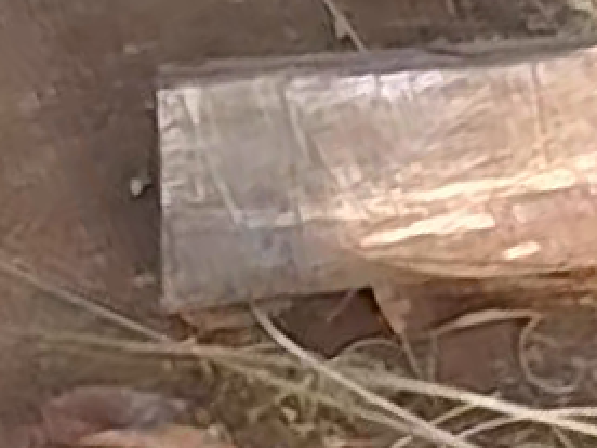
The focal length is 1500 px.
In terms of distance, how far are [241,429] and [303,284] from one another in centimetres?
8.9

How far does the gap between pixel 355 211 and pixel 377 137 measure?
0.040 m

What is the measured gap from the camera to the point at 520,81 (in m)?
0.768

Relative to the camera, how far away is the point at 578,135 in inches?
29.76

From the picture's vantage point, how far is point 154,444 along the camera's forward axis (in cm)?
78.1

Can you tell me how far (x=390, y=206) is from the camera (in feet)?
2.455

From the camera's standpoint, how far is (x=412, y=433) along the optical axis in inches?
31.50

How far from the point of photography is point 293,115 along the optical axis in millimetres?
760

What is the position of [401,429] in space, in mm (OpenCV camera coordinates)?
(55, 109, 800)

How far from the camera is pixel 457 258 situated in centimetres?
76.1

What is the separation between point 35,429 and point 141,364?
64 millimetres

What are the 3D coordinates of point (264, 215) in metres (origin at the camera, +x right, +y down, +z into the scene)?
(-0.016, -0.004, 0.743)

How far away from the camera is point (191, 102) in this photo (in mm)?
756

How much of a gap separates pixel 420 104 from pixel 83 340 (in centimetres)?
22.2

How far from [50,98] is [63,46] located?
0.122 feet

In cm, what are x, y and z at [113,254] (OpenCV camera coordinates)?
(-10.3, 1.7, 85.1)

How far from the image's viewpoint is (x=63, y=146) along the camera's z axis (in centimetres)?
89.3
